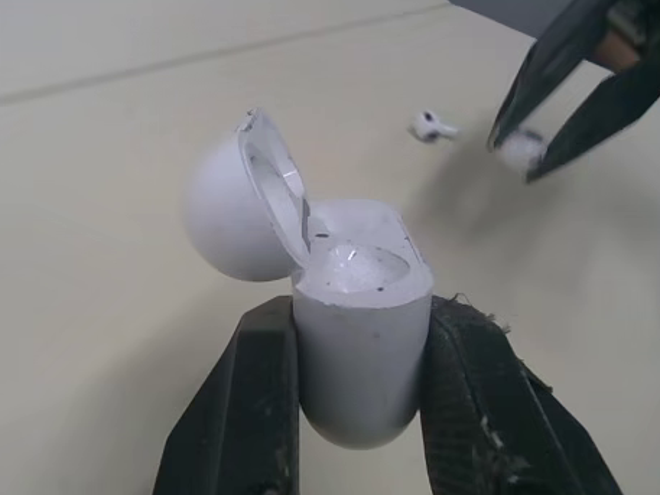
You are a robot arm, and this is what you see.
1. Estimate how far from the lens the white earbud case @ (357, 313) is.
roughly 74 mm
2. Depth check: which is nearer the camera, the spot at pixel (605, 9) or the spot at pixel (354, 302)?
the spot at pixel (354, 302)
3. Between the spot at pixel (322, 228) and the spot at pixel (481, 413), which is nearer the lens?
the spot at pixel (481, 413)
4. Tell me how far into the scene the spot at pixel (464, 319) sits, measured from the camera.
roughly 81 mm
